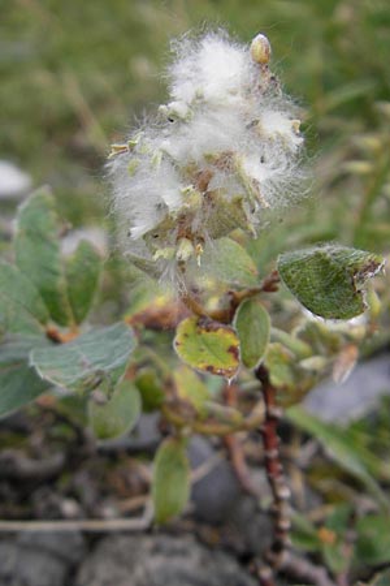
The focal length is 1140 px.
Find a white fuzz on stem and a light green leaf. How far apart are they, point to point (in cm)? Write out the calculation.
White fuzz on stem: pixel (206, 154), depth: about 14.9 cm
Light green leaf: pixel (42, 253), depth: about 19.5 cm
Gap in the image plane: about 3.0 cm
Depth gap = 19.5 - 14.9 = 4.6 cm
Total distance = sqrt(gap in the image plane^2 + depth gap^2) = sqrt(3.0^2 + 4.6^2) = 5.5 cm
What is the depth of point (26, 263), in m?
0.194
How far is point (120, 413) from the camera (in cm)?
18.7
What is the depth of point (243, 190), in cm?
15.0
